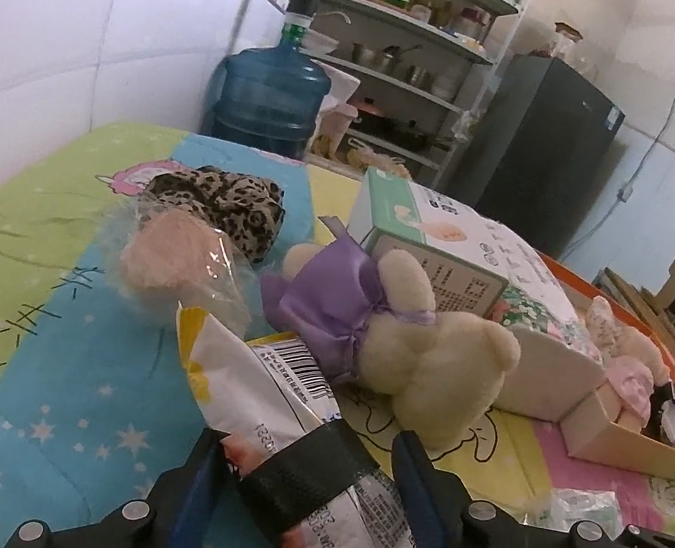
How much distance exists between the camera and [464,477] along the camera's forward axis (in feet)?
0.458

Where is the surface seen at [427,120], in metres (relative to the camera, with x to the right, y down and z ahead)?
(0.551, -0.960, 2.137)

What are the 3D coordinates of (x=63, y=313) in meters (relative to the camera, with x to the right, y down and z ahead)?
(-0.120, 0.012, 0.133)

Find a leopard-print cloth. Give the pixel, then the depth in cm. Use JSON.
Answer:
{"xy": [223, 197], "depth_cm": 21.5}

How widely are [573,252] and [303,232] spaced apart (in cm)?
230.6

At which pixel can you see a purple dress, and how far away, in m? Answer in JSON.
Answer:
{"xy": [330, 296], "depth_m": 0.138}

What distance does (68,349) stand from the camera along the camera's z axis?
0.120 metres

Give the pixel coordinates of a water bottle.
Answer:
(272,94)

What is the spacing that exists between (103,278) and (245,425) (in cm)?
11.7

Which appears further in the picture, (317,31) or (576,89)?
(317,31)

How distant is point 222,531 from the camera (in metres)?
0.092

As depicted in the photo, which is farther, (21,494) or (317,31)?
(317,31)

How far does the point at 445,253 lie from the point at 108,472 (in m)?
0.149

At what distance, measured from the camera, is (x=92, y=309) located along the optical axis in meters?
0.141

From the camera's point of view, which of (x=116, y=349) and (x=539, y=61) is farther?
(x=539, y=61)

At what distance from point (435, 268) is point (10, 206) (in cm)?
26.2

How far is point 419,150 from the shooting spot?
2012 millimetres

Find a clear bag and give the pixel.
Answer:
[174,270]

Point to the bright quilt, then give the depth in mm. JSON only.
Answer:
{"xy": [16, 349], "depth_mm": 108}

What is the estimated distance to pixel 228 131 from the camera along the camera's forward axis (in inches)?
34.41

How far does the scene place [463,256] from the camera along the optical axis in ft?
0.505

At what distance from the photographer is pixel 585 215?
6.331ft
